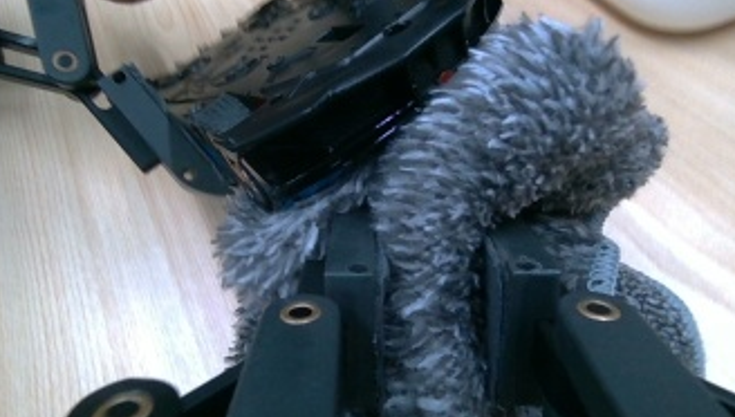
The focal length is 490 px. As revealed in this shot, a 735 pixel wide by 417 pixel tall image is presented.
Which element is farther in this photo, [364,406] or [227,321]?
[227,321]

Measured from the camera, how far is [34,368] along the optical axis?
0.557 feet

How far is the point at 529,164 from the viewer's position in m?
0.082

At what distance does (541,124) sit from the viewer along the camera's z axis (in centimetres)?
8.1

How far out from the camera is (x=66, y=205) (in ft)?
0.693

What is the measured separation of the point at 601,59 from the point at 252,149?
6.2 cm

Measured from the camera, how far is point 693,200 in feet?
0.568

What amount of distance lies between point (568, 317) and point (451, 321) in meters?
0.019

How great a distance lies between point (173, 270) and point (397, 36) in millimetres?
137

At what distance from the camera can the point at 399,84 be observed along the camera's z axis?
0.273 feet

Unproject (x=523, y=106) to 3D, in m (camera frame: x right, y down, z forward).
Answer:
(0.026, -0.017, 0.081)

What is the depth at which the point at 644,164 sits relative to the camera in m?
0.091

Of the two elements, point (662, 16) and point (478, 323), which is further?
point (662, 16)

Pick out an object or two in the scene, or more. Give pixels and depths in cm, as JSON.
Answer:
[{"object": "grey fuzzy cloth", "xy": [543, 140], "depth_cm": 8.1}, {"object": "car", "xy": [352, 97], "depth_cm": 8.2}]

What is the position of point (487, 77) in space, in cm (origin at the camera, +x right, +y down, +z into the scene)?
(2.0, -2.2, 8.2)

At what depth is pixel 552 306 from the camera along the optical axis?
0.072 m

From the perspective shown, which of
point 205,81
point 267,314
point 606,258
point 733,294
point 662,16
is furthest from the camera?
point 662,16

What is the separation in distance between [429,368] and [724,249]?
14.0 cm
